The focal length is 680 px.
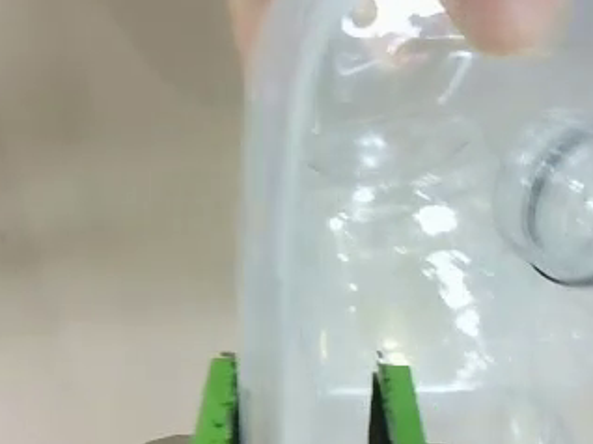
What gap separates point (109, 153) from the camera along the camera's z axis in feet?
0.992

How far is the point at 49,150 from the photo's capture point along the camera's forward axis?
0.973 feet

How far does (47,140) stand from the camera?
0.965 feet

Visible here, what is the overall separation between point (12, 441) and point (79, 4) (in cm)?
25.2

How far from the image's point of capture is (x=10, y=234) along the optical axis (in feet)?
1.015

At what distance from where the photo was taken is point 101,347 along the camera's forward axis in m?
0.345

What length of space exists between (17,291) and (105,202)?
69 mm

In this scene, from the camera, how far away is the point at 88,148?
0.299m

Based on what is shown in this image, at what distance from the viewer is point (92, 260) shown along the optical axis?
32.3cm

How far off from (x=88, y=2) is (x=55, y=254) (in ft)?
0.405

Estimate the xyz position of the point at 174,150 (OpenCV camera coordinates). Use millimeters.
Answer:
(-56, -33, 308)

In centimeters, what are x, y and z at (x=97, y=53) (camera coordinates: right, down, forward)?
(-8.7, -7.5, 28.2)

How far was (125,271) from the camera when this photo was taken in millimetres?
329

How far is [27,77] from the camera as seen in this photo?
28.0 centimetres

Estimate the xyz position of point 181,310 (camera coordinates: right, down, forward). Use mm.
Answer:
(-59, 46, 345)
